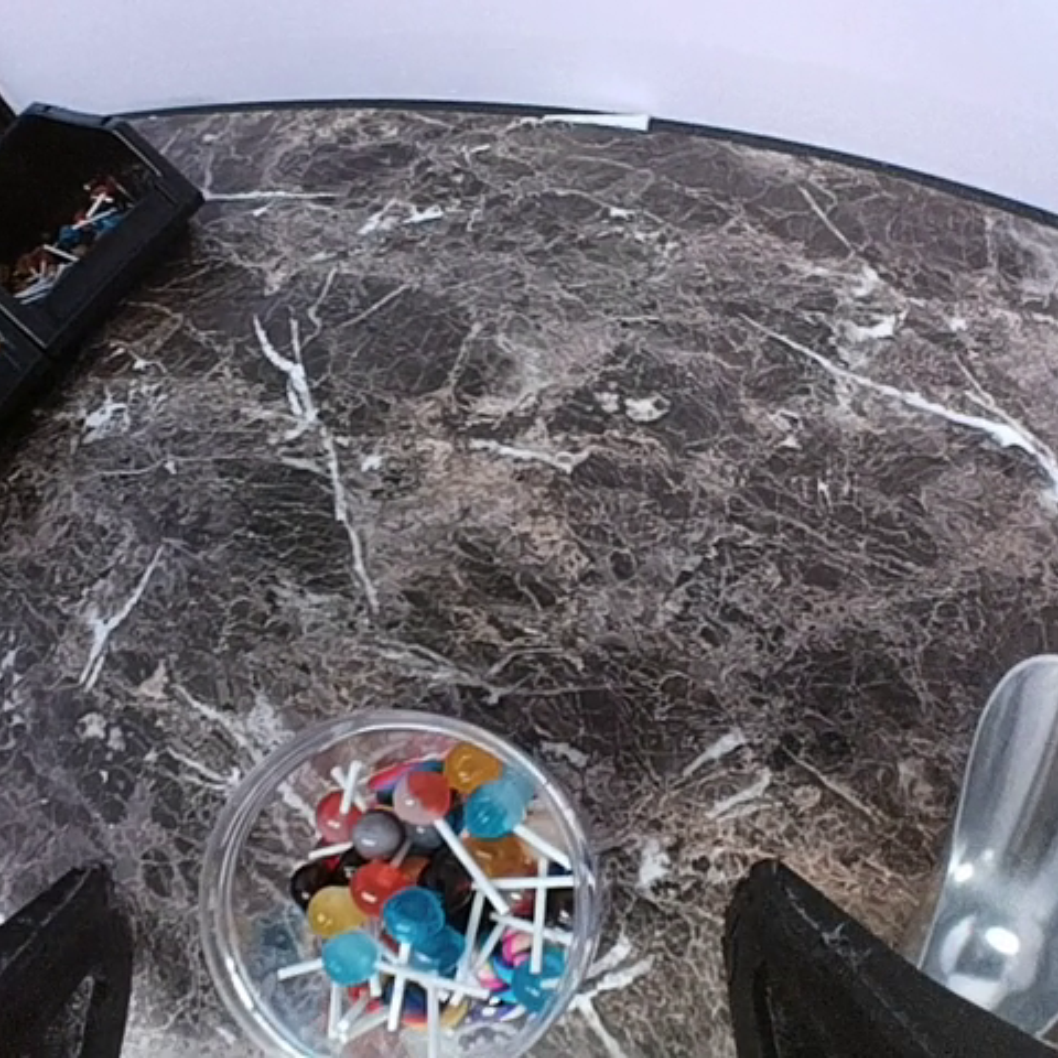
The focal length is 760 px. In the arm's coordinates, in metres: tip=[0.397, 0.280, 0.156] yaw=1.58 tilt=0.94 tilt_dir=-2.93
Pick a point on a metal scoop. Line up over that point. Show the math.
Metal scoop: pixel (1034, 854)
Where the gripper would land: (522, 897)
Offset right in the picture ≈ 0.147 m
Offset up in the picture ≈ -0.010 m (measured parallel to the ground, though from here the point appears above the landing spot)
Picture right, in the arm's axes = (cos(yaw), sin(yaw)) = (cos(1.58), sin(1.58)) = (-0.009, 1.000)
Picture up, in the arm's axes = (-sin(yaw), cos(yaw)) = (-1.000, -0.009)
Move = offset right × picture right + offset up × picture up = 0.147 × (-0.009, 1.000) + (-0.010) × (-1.000, -0.009) = (0.009, 0.147) m
Goal = tip + move = (0.397, 0.280) + (0.009, 0.147) = (0.406, 0.427) m
Distance to move = √(0.009² + 0.147²) = 0.147 m
Lined up before moving (within 0.02 m)? 0.147 ≥ 0.02, so no
